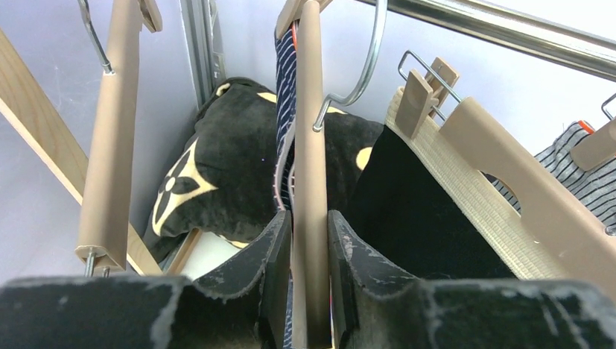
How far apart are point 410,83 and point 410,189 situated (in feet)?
0.29

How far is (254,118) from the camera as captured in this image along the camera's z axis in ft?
1.76

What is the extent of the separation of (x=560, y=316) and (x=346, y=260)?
6.1 centimetres

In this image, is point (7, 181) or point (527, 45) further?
point (7, 181)

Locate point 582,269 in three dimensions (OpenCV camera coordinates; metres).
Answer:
(0.134, 0.046, 0.153)

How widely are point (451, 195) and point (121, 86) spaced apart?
21.1 centimetres

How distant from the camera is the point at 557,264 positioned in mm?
164

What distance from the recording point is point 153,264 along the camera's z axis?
1.487ft

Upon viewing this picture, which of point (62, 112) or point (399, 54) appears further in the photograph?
point (399, 54)

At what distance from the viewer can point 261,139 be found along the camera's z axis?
0.51m

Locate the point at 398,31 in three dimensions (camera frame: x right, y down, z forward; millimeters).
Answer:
(137, -216, 485)

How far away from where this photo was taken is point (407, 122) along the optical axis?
229 millimetres

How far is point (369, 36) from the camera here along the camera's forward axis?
1.644 feet

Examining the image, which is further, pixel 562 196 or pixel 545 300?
pixel 562 196

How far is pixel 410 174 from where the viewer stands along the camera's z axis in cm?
25.5

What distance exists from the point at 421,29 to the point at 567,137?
293 mm

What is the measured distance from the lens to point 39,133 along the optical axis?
219 mm

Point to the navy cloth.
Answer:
[284, 86]
